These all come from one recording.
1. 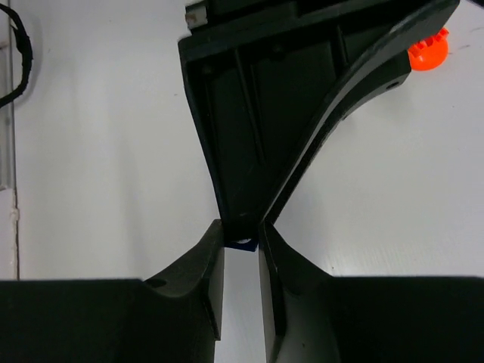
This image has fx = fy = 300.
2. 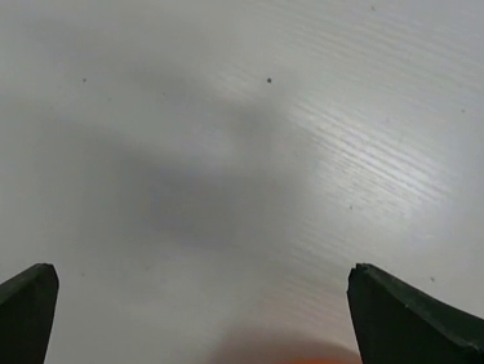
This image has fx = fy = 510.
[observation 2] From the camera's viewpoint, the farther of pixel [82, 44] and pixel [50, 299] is pixel [82, 44].
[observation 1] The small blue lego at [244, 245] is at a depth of 13.8 centimeters.
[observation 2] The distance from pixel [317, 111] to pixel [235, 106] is 4.6 centimeters.
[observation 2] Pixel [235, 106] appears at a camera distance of 29.2 centimeters.
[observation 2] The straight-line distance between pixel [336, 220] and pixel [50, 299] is 19.2 centimeters.
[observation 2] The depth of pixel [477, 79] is 28.7 centimeters.
